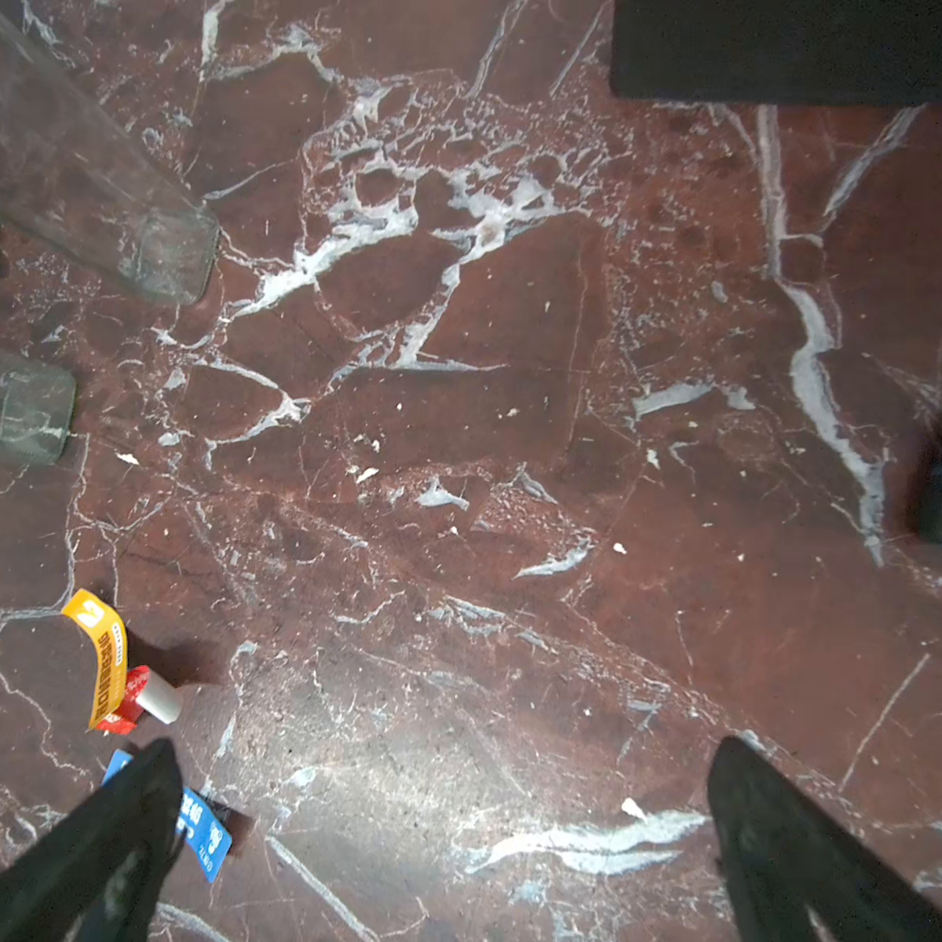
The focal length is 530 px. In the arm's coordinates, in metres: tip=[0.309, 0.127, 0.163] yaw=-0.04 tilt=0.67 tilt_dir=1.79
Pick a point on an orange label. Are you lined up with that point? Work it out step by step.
Orange label: at (84, 610)
Where the gripper would land if lowered vertically: (510, 645)
Offset right in the picture ≈ -0.232 m
Offset up in the picture ≈ 0.010 m
Picture right, in the arm's axes = (cos(yaw), sin(yaw)) = (cos(-0.04), sin(-0.04)) = (0.999, -0.040)
Picture up, in the arm's axes = (-sin(yaw), cos(yaw)) = (0.040, 0.999)
Move = offset right × picture right + offset up × picture up = -0.232 × (0.999, -0.040) + 0.010 × (0.040, 0.999) = (-0.231, 0.019) m
New position = tip + move = (0.309, 0.127) + (-0.231, 0.019) = (0.078, 0.146) m
Length of the move = √((-0.231)² + 0.019²) = 0.232 m
Lined up (within 0.02 m)? 0.232 ≥ 0.02, so no
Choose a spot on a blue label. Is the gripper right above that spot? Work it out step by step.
Blue label: at (210, 841)
Where the gripper would land if lowered vertically: (510, 645)
Offset right in the picture ≈ -0.146 m
Offset up in the picture ≈ -0.090 m
Picture right, in the arm's axes = (cos(yaw), sin(yaw)) = (cos(-0.04), sin(-0.04)) = (0.999, -0.040)
Picture up, in the arm's axes = (-sin(yaw), cos(yaw)) = (0.040, 0.999)
Move = offset right × picture right + offset up × picture up = -0.146 × (0.999, -0.040) + (-0.090) × (0.040, 0.999) = (-0.149, -0.084) m
New position = tip + move = (0.309, 0.127) + (-0.149, -0.084) = (0.160, 0.043) m
Length of the move = √((-0.149)² + (-0.084)²) = 0.171 m
Lined up (within 0.02 m)? 0.171 ≥ 0.02, so no
